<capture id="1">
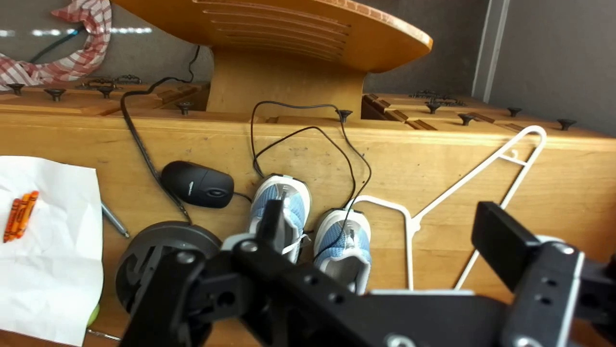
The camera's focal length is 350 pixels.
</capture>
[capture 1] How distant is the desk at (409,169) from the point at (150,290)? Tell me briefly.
Best guess: 488 mm.
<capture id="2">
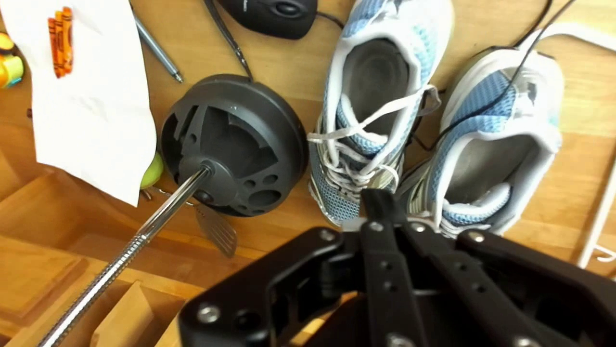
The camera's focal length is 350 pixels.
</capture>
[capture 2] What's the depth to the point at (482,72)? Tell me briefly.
Roughly 279 mm.
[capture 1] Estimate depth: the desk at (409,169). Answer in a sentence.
It's 541 mm away.
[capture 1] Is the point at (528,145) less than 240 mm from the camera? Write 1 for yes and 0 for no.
0
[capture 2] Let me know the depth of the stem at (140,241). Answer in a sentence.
I'd say 284 mm.
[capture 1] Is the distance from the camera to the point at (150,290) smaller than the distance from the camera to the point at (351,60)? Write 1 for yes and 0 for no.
1
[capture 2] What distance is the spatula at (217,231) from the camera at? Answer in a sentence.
I'd say 555 mm.
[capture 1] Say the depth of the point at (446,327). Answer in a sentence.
It's roughly 84 mm from the lens.
